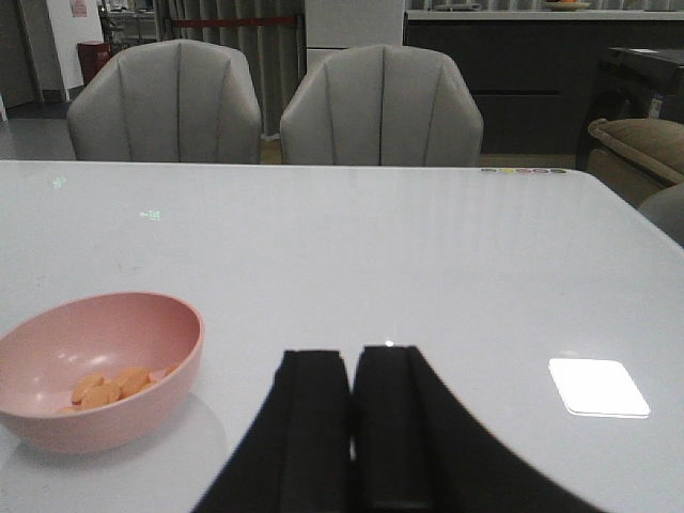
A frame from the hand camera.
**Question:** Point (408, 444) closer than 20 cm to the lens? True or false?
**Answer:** True.

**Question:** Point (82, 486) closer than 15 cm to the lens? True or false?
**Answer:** False.

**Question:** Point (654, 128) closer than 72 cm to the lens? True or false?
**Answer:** False.

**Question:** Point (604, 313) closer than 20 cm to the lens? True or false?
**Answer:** False.

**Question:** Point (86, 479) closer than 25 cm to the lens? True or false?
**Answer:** False.

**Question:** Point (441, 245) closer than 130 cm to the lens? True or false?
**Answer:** True.

